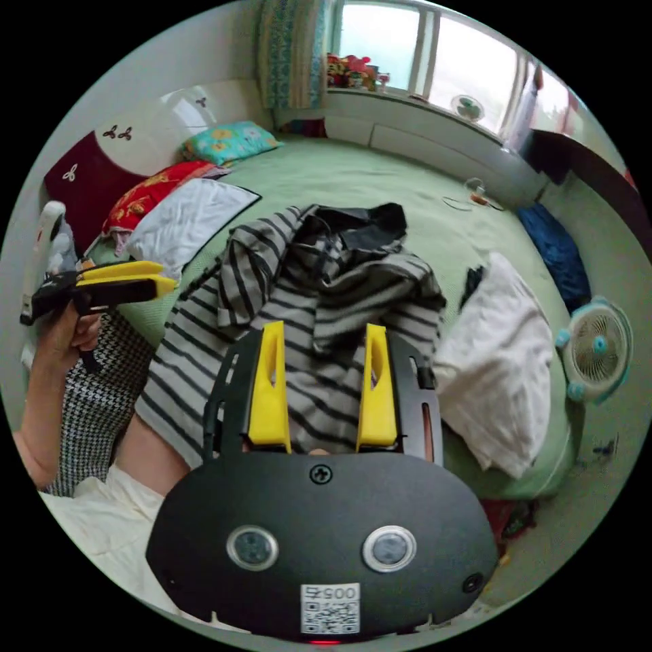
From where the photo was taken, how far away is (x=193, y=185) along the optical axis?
492mm

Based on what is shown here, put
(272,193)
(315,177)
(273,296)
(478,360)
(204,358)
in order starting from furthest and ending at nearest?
(315,177) → (272,193) → (273,296) → (204,358) → (478,360)

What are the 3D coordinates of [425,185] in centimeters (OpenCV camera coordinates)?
(53.0, -78.1, 79.1)

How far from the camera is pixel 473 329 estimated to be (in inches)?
11.25

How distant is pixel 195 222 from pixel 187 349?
0.43 m

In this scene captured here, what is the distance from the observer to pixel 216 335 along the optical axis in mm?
320

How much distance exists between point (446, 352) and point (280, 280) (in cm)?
35.4

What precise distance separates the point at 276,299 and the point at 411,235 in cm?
44.7

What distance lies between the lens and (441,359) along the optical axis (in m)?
0.29

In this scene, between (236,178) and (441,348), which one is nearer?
(441,348)

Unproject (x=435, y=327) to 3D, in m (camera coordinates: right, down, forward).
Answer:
(0.221, 0.000, 0.361)

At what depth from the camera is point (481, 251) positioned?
530 mm

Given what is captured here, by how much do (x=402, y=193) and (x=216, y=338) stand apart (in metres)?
0.91

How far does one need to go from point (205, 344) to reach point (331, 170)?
95.7 centimetres

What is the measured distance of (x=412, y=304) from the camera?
378 millimetres

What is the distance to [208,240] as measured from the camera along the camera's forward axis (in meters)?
0.46

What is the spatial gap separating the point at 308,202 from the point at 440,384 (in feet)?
2.13

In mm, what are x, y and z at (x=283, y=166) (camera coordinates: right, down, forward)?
(-242, -849, 772)

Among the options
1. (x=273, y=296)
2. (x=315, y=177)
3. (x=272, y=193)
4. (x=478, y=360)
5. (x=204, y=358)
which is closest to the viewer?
(x=478, y=360)

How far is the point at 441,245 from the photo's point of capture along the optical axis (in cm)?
50.4

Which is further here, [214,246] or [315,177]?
[315,177]

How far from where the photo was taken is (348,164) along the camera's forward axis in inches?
32.81

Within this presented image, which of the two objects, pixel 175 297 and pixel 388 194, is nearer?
pixel 175 297
